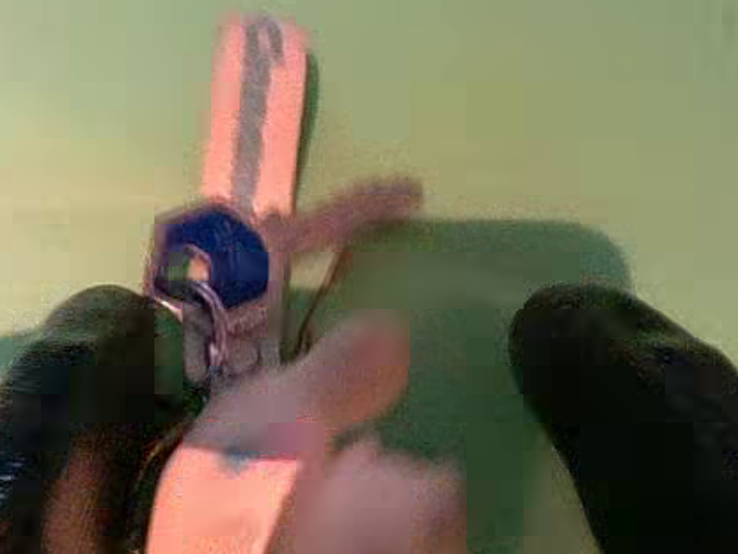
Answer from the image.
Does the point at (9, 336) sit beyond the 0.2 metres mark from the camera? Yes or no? No
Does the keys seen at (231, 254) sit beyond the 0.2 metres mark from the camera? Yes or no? No
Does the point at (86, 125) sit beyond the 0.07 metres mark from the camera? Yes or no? Yes
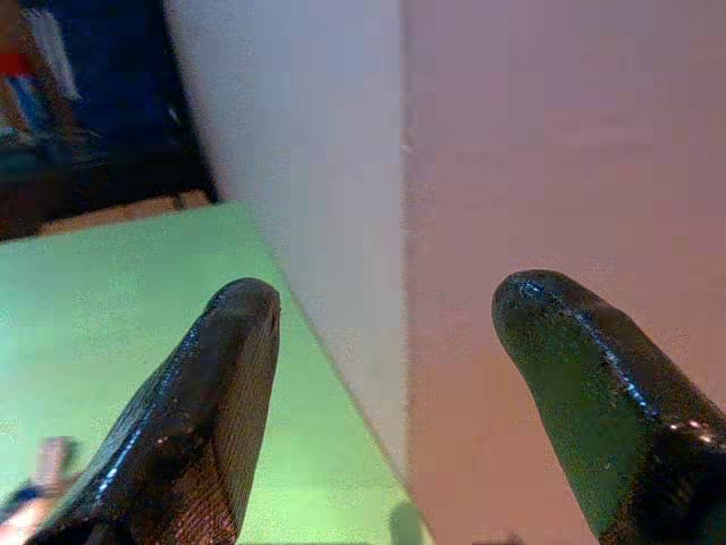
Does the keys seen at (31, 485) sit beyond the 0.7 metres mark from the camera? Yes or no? No
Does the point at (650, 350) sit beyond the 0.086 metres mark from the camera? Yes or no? No
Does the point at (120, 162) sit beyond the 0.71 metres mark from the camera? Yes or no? Yes
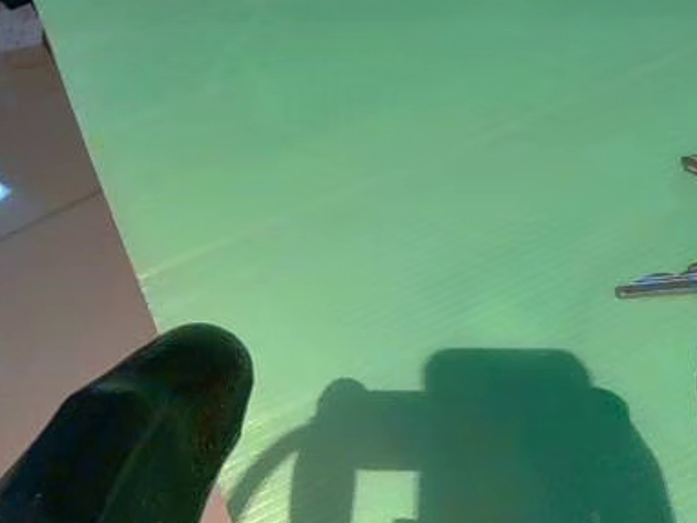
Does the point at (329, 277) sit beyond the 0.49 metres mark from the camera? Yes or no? No
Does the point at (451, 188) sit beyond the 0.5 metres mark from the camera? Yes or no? No
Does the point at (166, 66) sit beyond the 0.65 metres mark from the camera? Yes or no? No
